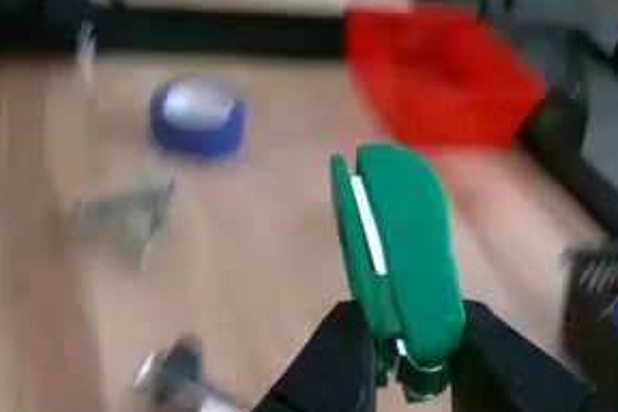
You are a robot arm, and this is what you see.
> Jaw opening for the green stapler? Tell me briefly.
1.6 cm
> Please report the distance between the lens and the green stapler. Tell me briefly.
10.2 cm from the camera.
